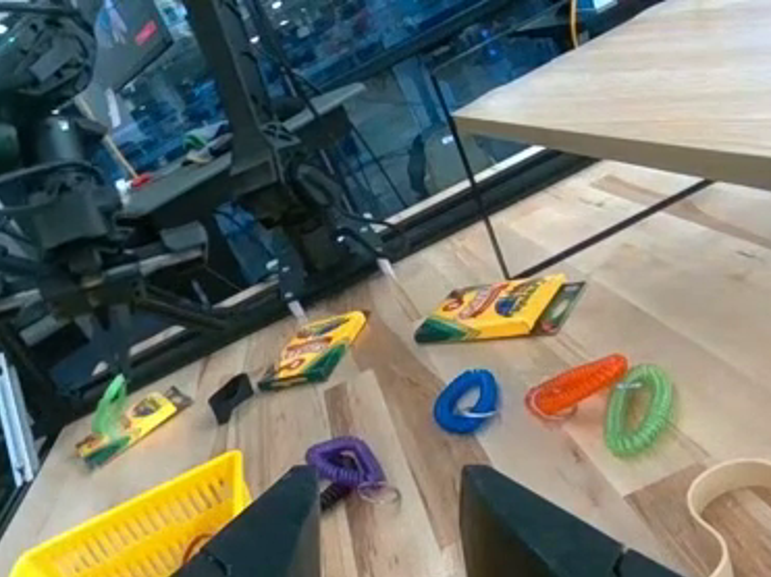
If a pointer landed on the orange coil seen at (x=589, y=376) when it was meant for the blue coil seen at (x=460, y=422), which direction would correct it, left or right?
left
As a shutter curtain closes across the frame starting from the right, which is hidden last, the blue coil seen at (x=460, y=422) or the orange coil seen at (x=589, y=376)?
the blue coil
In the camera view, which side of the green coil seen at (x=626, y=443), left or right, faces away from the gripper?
right
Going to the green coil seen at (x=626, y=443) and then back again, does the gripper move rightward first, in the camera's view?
yes
